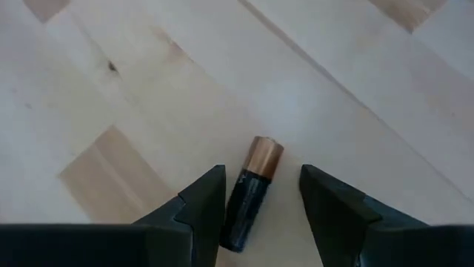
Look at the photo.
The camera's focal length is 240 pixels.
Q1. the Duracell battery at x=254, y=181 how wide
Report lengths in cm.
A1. 1.3 cm

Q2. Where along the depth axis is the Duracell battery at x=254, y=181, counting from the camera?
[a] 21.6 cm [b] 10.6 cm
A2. [b]

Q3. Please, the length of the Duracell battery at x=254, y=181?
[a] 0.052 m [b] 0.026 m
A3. [a]

